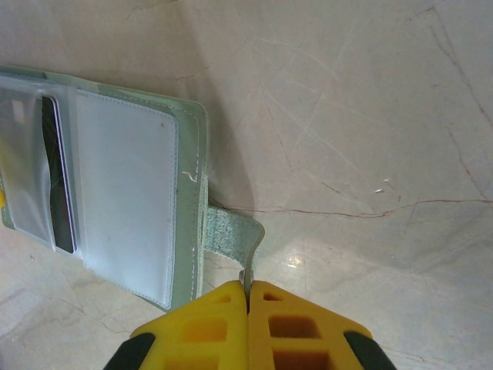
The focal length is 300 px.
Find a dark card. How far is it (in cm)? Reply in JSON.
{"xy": [58, 177], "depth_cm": 14.3}
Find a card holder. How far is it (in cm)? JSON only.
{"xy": [189, 193], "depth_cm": 11.3}
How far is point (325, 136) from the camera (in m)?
0.10
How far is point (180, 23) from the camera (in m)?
0.11
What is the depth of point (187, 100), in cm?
11.2
